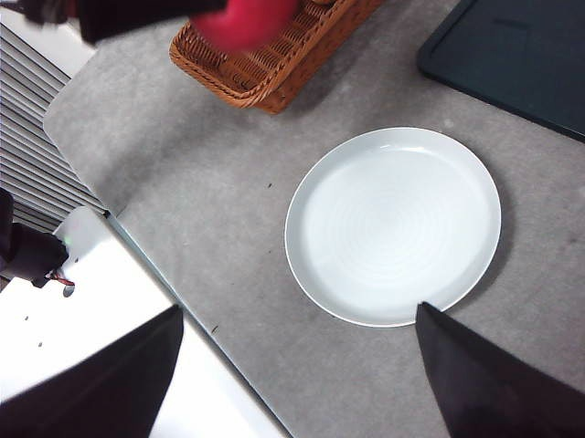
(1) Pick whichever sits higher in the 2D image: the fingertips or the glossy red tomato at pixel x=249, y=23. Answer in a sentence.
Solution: In the 2D image, the glossy red tomato at pixel x=249, y=23 appears higher than the fingertips.
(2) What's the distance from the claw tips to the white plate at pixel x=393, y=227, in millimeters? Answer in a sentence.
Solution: Right now, the white plate at pixel x=393, y=227 is 256 mm from the gripper tips.
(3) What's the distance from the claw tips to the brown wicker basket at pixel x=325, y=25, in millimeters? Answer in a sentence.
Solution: Right now, the brown wicker basket at pixel x=325, y=25 is 366 mm from the gripper tips.
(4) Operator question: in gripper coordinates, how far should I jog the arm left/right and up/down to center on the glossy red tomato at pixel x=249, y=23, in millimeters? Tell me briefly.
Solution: It's 30 mm to the left and 91 mm up.
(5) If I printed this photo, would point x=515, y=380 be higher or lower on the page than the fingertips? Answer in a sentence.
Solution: In the photo, point x=515, y=380 appears lower than the fingertips.
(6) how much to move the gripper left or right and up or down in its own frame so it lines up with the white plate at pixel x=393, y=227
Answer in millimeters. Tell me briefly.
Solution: Move 83 mm to the right and 68 mm down.
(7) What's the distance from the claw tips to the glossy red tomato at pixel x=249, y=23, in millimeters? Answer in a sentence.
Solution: Right now, the glossy red tomato at pixel x=249, y=23 is 187 mm from the gripper tips.
